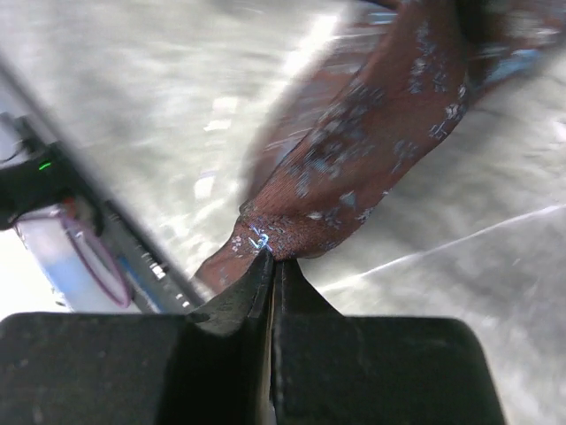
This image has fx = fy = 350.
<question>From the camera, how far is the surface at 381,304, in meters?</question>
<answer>Roughly 0.19 m.</answer>
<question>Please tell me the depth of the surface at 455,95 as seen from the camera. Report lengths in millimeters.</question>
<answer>Roughly 117 mm.</answer>
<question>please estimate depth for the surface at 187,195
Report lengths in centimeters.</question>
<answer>Roughly 27 cm.</answer>
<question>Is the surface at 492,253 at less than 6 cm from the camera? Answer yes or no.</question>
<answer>No.</answer>
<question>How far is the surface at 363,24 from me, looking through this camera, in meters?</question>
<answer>Roughly 0.14 m.</answer>
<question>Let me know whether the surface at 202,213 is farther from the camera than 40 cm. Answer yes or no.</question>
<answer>No.</answer>
